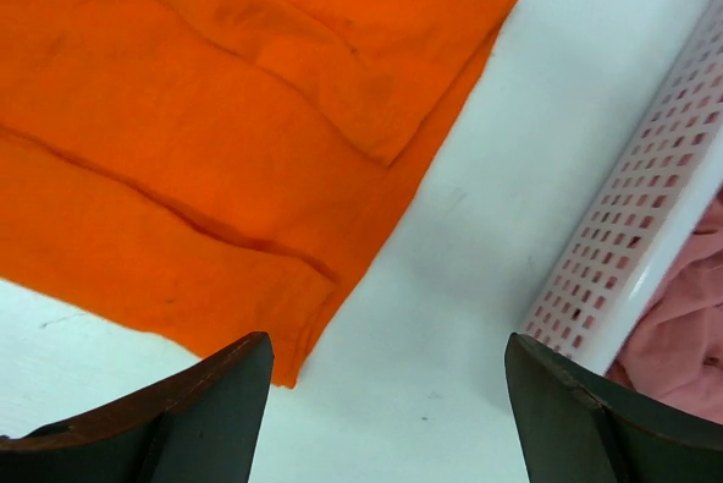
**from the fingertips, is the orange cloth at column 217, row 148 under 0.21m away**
Yes.

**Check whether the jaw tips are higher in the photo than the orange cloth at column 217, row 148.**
No.

